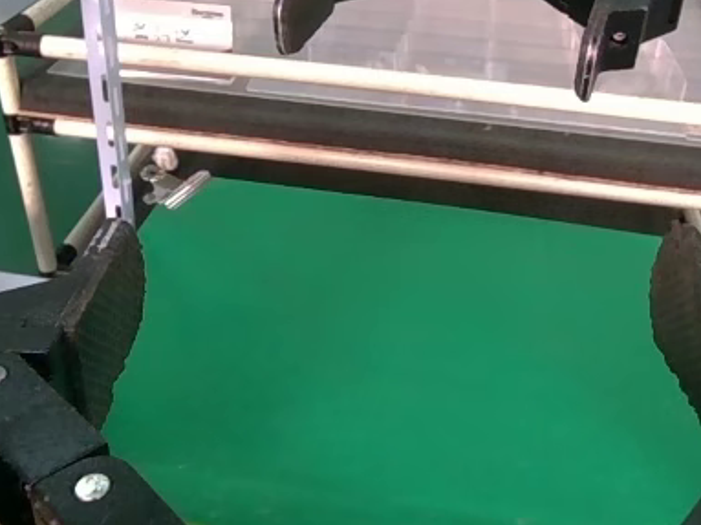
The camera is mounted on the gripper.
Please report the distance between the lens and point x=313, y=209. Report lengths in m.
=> 0.802 m
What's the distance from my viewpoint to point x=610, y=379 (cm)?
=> 63.9 cm
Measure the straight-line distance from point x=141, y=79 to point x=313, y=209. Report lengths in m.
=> 0.393 m
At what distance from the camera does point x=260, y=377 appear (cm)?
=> 62.6 cm
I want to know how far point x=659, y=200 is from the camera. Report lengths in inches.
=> 38.4 in
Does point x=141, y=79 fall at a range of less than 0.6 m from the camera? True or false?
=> false
